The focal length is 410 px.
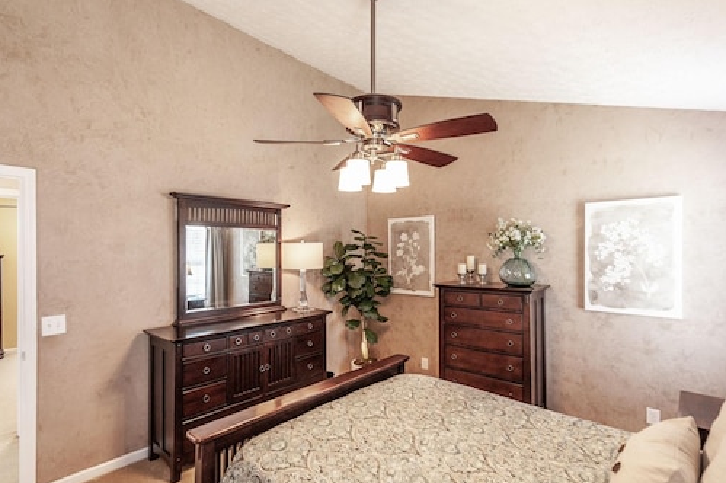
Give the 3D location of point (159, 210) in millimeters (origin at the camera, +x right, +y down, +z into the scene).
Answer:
(-1594, -241, 3102)

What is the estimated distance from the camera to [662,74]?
104 inches

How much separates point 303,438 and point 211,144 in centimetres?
262

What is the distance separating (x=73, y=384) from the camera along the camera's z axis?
263 centimetres

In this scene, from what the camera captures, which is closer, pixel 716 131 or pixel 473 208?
pixel 716 131

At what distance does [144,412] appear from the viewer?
2.98m

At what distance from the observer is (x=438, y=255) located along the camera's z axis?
14.8 feet

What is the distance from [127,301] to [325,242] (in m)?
2.19

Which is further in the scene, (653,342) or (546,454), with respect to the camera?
(653,342)

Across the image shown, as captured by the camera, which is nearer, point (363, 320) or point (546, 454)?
point (546, 454)

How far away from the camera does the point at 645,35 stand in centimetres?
221

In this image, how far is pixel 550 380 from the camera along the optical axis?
379 centimetres

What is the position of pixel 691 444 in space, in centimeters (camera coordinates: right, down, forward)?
(112, 70, 143)

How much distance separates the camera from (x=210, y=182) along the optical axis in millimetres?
3446

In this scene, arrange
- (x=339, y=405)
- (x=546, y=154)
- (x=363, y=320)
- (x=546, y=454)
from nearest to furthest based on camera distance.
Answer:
(x=546, y=454) < (x=339, y=405) < (x=546, y=154) < (x=363, y=320)

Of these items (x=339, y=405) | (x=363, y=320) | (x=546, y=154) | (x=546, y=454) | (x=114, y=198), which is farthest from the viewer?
(x=363, y=320)

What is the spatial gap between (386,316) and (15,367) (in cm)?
497

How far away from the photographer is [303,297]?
4092mm

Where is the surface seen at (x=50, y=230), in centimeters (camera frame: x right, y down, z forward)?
(-202, -7, 254)

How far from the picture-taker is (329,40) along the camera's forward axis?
3.55 m

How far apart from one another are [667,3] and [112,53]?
329cm

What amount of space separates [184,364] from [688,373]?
12.4ft

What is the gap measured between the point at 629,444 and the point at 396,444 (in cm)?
88
